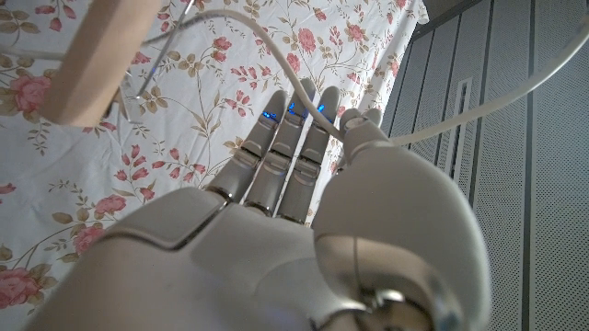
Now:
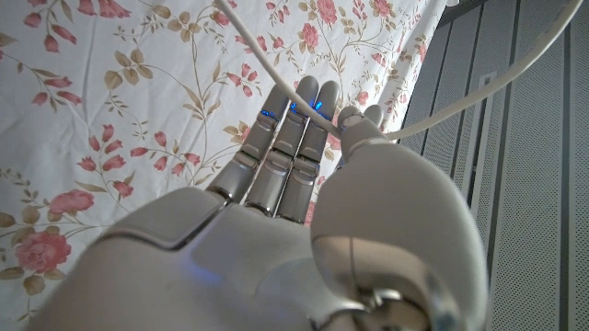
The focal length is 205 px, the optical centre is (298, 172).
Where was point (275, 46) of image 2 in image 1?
[264, 74]
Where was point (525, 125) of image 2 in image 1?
[496, 127]
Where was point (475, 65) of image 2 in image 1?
[454, 72]
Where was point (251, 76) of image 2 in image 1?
[245, 100]
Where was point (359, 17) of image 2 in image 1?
[335, 43]
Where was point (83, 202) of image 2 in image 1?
[118, 204]
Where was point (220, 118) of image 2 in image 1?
[220, 135]
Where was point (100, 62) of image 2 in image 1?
[129, 98]
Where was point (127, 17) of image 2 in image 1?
[148, 62]
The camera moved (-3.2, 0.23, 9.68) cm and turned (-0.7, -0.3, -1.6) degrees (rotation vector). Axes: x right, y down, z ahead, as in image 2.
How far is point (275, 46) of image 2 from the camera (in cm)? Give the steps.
Match in image 1: (264, 74)
Lens distortion: small, but non-square pixels can throw off triangulation
Estimated depth ≈ 43.8 cm
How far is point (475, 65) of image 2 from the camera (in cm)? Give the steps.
Match in image 1: (454, 72)
Lens distortion: small, but non-square pixels can throw off triangulation
Estimated depth ≈ 135.7 cm
